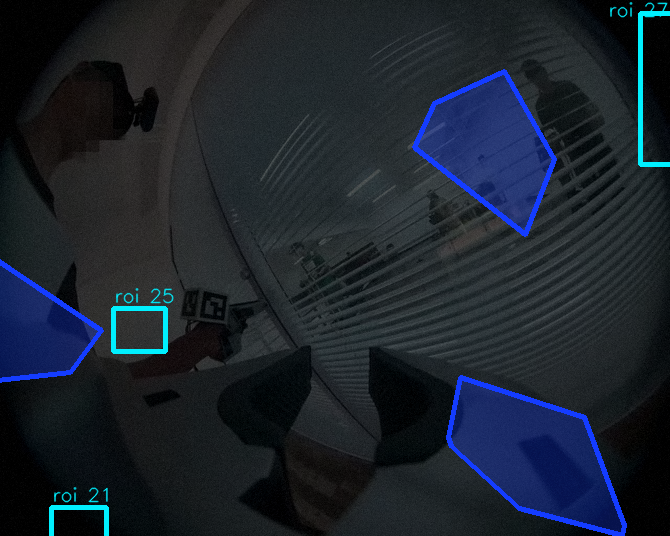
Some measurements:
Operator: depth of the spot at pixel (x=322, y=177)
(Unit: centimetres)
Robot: 24.1
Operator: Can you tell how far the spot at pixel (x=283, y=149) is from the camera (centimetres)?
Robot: 26.1
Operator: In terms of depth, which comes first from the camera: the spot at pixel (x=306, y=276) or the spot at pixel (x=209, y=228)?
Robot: spot at pixel (x=306, y=276)
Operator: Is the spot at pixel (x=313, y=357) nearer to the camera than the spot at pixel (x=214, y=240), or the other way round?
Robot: spot at pixel (x=313, y=357)
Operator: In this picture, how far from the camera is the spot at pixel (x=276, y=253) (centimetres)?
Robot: 34.7
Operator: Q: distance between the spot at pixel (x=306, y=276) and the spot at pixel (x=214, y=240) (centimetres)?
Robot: 44.5
